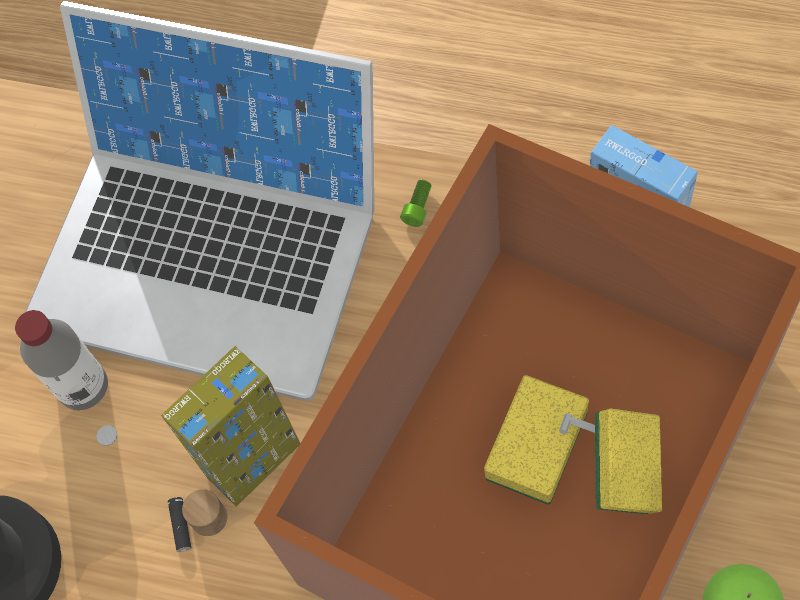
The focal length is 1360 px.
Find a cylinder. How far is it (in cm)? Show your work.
Location: (204, 512)
Endpoints: (188, 495), (221, 528)
Apparent size = √((221 − 188)² + (528 − 495)²) = 47 px
Physical size ≈ 4.4 cm
Distance from the camera = focal length × physical size / apparent size = 1360 × 4.4 / 47 = 127.3 cm
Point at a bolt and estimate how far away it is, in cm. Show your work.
Location: (416, 205)
Endpoints: (409, 225), (424, 180)
Apparent size = √((424 − 409)² + (225 − 180)²) = 47 px
Physical size ≈ 4.9 cm
Distance from the camera = focal length × physical size / apparent size = 1360 × 4.9 / 47 = 141.8 cm
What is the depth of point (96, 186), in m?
1.44
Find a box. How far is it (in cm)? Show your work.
Location: (233, 425)
Endpoints: (196, 463), (274, 390)
Apparent size = √((274 − 196)² + (463 − 390)²) = 107 px
Physical size ≈ 9.4 cm
Distance from the camera = focal length × physical size / apparent size = 1360 × 9.4 / 107 = 119.5 cm
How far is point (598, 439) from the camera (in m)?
1.23
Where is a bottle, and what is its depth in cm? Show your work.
Location: (61, 360)
Endpoints: (38, 377), (80, 341)
Apparent size = √((80 − 38)² + (377 − 341)²) = 55 px
Physical size ≈ 5.1 cm
Distance from the camera = focal length × physical size / apparent size = 1360 × 5.1 / 55 = 126.1 cm
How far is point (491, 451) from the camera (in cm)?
125.6
